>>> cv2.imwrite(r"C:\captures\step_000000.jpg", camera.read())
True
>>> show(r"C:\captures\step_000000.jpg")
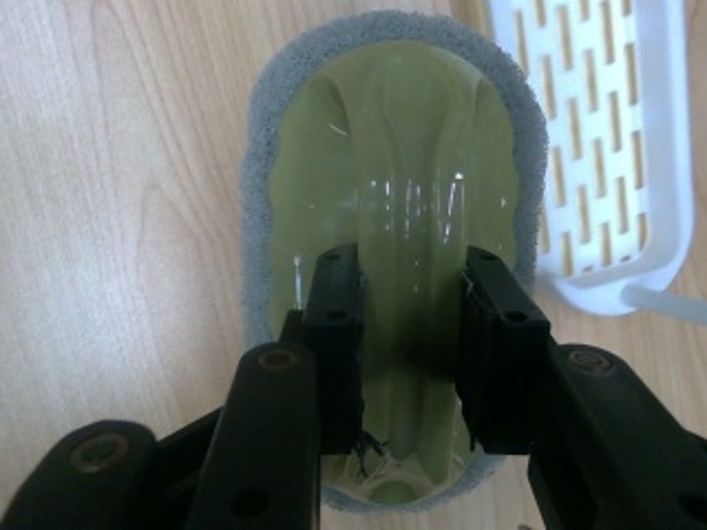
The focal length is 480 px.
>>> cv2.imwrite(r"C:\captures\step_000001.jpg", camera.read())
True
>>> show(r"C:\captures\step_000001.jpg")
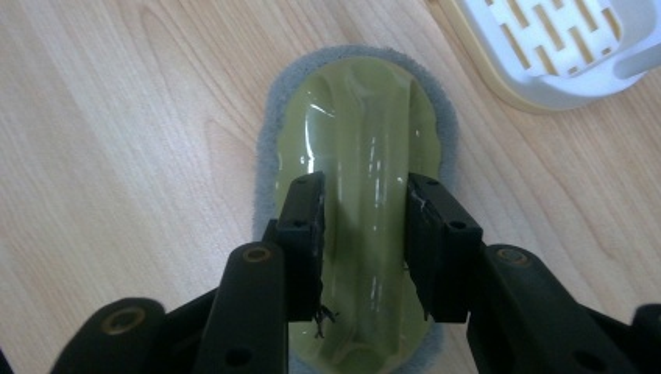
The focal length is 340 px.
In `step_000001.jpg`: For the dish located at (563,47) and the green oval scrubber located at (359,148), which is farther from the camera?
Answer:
the dish
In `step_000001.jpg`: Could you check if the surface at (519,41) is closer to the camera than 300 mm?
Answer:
yes
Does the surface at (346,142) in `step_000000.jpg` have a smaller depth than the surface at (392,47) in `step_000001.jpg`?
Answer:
yes
